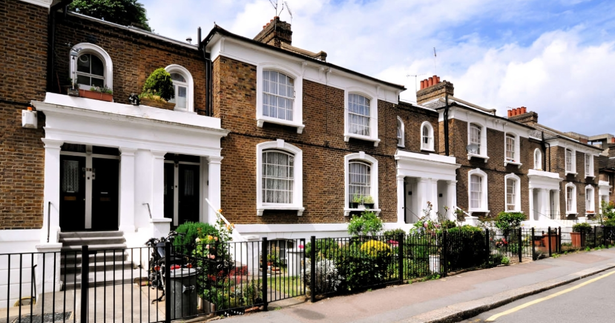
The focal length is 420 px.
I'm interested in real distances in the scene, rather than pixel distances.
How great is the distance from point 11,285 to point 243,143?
688 cm

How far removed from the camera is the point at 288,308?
8.02m

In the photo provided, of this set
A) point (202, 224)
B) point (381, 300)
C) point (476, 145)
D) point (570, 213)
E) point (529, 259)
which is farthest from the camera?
point (570, 213)

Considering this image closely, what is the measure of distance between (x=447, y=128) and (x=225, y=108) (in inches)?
482

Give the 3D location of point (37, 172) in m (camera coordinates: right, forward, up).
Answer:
(-6.39, 10.07, -0.26)

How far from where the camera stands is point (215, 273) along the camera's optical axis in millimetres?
7745

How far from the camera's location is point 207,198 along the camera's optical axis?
43.3ft

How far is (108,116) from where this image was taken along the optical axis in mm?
10734

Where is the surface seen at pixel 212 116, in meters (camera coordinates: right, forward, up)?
(-2.96, 13.18, 1.39)

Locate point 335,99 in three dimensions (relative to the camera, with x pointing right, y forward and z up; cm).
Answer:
(104, 1596, 234)

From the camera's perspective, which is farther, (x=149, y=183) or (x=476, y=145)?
(x=476, y=145)

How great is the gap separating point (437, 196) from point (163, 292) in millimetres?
15540

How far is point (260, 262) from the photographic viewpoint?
415 inches

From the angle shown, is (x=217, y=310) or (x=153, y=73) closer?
(x=217, y=310)

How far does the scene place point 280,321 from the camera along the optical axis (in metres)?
7.17

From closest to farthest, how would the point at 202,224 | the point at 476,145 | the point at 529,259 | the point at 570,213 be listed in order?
the point at 202,224, the point at 529,259, the point at 476,145, the point at 570,213

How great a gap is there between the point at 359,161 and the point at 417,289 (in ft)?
24.6

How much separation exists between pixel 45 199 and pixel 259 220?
5923 millimetres

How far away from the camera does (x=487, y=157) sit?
72.0 feet

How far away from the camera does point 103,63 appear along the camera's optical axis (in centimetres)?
1182

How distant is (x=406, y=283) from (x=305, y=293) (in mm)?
3079

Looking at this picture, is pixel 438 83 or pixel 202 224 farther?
pixel 438 83

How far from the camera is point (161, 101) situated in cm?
1183
